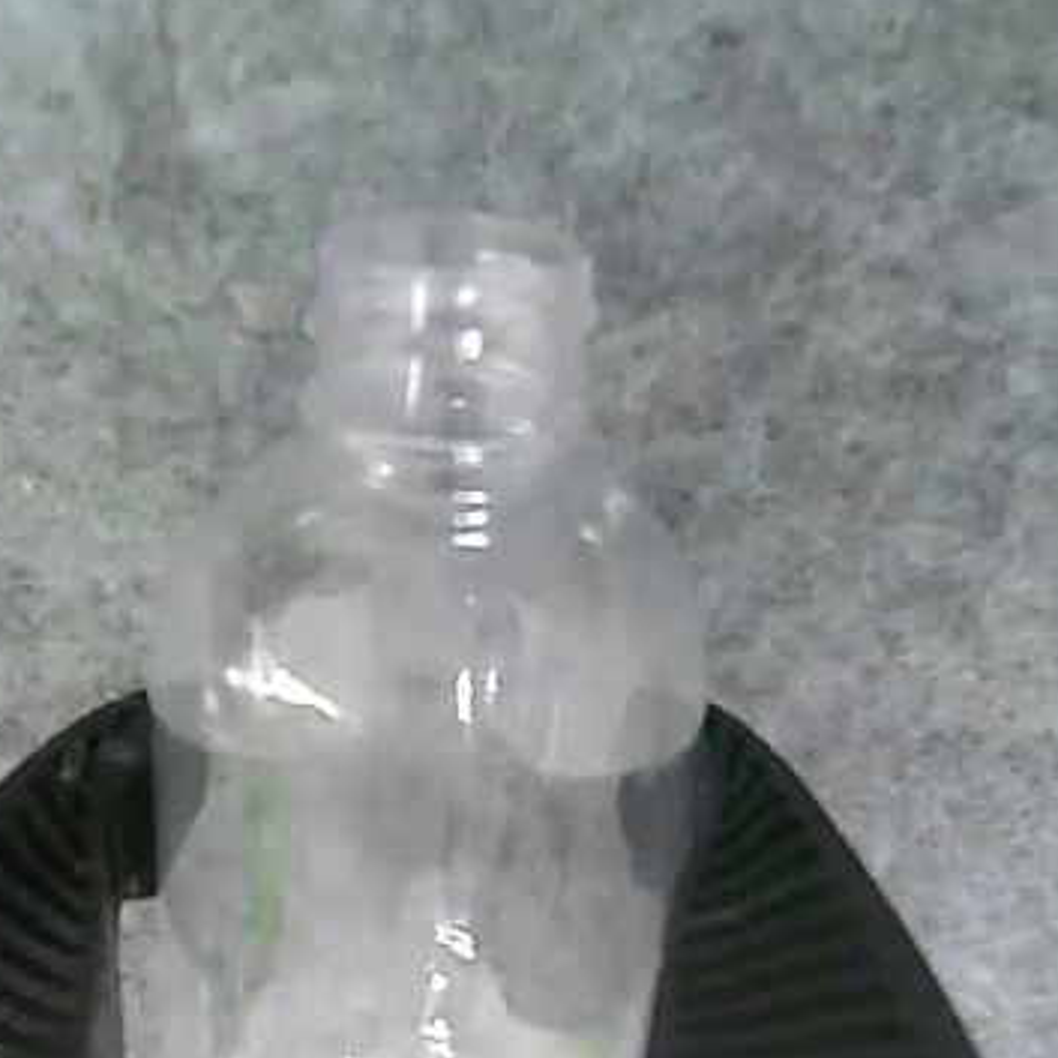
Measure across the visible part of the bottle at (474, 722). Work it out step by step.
True size ≈ 4.7 cm
Edge pixels: (157, 722), (696, 722)
Size in the image = 696 − 157 = 539 px
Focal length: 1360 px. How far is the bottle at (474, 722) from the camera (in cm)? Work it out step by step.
Distance = focal length × true size / size in the image = 1360 × 4.7 / 539 = 11.9 cm
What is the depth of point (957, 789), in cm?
13.2
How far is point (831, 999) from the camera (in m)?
0.092
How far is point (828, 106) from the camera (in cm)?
10.4
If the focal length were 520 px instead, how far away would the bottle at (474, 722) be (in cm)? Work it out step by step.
Distance = focal length × true size / size in the image = 520 × 4.7 / 539 = 4.5 cm
